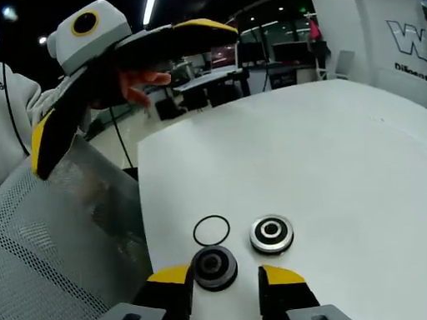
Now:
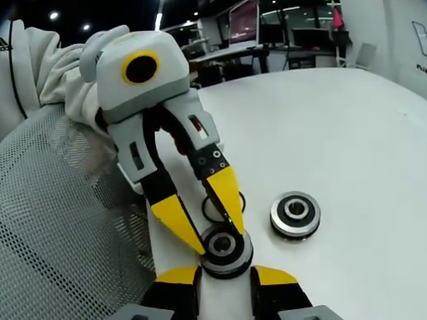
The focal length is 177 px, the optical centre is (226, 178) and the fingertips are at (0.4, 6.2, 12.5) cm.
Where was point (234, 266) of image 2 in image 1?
[221, 281]
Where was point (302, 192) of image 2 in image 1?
[276, 215]
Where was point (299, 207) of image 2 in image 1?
[273, 227]
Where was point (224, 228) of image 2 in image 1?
[212, 250]
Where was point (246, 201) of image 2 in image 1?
[230, 226]
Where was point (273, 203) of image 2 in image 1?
[252, 226]
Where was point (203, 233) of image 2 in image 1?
[195, 254]
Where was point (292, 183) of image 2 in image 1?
[269, 206]
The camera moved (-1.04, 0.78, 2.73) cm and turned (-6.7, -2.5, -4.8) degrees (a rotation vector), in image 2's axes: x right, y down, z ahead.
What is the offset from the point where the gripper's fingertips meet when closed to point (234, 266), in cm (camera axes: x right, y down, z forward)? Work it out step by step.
Match in image 1: (221, 281)
Lens distortion: too large to triangulate
Depth ≈ 11.1 cm
Right of the camera ≈ 0.6 cm
Down from the camera ≈ 6.0 cm
From the fingertips = (right, down, depth) − fingertips = (0.6, 6.0, 11.1) − (0.4, 6.2, 12.5) = (0.2, -0.2, -1.4) cm
Would the fingertips close on that exact spot? yes
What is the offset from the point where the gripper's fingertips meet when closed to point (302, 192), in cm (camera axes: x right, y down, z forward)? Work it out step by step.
Match in image 1: (276, 215)
Lens distortion: too large to triangulate
Depth ≈ 14.2 cm
Right of the camera ≈ 6.5 cm
Down from the camera ≈ 1.2 cm
From the fingertips = (right, down, depth) − fingertips = (6.5, 1.2, 14.2) − (0.4, 6.2, 12.5) = (6.1, -5.0, 1.7) cm
Would the fingertips close on that exact spot? no
